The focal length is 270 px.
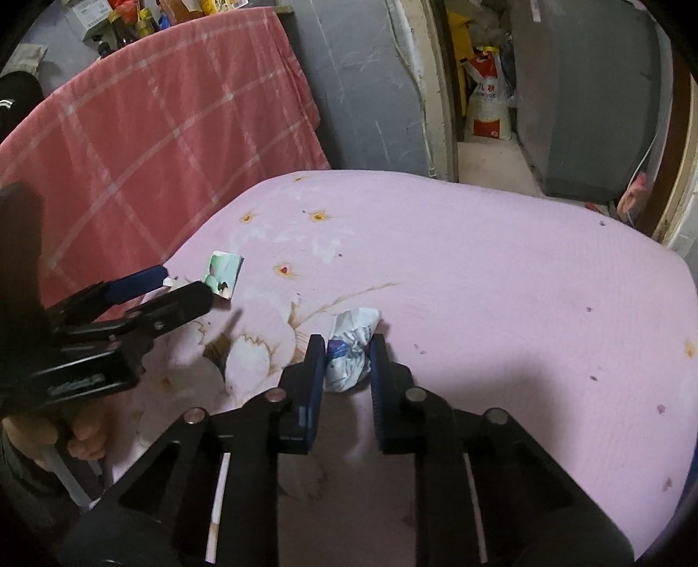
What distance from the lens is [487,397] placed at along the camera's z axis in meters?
0.091

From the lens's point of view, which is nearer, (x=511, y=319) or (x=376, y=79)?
(x=511, y=319)

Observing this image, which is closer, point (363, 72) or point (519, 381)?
point (519, 381)

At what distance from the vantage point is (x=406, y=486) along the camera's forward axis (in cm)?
7.7

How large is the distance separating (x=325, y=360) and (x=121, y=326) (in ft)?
0.308

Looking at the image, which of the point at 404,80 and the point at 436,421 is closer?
the point at 436,421

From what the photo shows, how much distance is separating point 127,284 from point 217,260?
0.257 ft

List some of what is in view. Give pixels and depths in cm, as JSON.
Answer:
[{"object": "green paper wrapper", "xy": [223, 274], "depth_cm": 18.2}, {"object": "crumpled white wrapper", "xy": [351, 344], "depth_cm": 11.2}, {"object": "cloth", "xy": [501, 270], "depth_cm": 12.5}]

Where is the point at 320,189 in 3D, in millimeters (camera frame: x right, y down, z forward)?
(-19, -74, 216)

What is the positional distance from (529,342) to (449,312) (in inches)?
1.70

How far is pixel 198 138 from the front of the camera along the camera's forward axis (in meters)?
0.268

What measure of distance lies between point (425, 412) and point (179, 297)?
121mm

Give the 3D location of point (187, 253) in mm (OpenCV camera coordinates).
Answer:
(-152, -23, 229)

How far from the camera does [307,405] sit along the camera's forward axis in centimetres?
7.6

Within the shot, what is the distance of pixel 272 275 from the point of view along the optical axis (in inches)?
6.77

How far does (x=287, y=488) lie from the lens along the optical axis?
8.3 centimetres

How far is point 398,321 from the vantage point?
0.131 metres

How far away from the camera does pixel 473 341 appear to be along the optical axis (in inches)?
4.28
